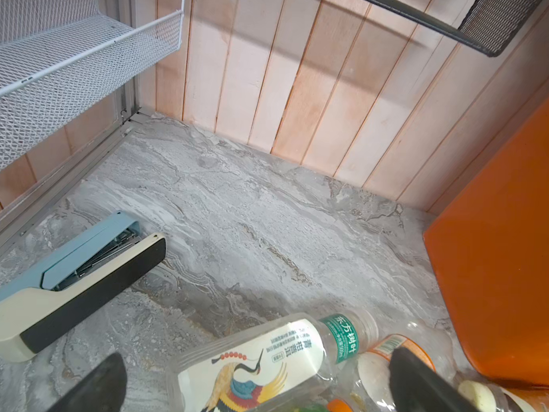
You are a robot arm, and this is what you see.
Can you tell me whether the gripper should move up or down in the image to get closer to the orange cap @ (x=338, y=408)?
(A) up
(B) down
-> B
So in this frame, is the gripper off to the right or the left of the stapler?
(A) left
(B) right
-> B
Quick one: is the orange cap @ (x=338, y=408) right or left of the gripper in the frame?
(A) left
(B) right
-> B
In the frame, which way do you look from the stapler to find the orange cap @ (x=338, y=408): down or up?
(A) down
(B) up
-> A
